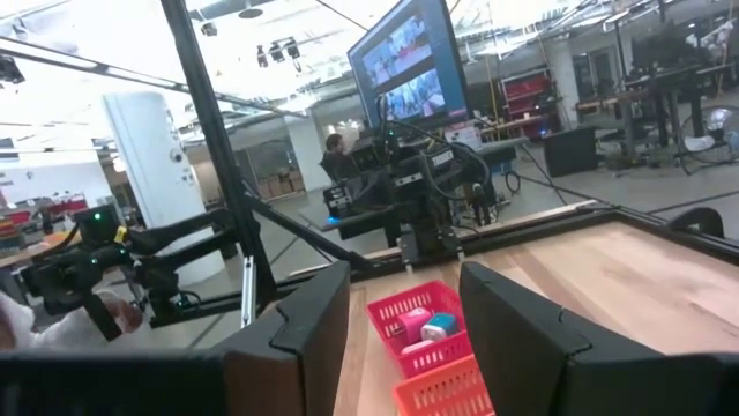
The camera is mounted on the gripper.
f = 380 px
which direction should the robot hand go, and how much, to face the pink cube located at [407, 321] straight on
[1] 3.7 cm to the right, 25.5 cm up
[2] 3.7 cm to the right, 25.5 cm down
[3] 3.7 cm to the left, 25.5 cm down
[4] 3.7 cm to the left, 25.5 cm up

2

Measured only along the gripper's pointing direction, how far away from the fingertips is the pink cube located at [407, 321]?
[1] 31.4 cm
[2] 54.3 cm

1

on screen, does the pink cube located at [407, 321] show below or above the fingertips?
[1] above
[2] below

2

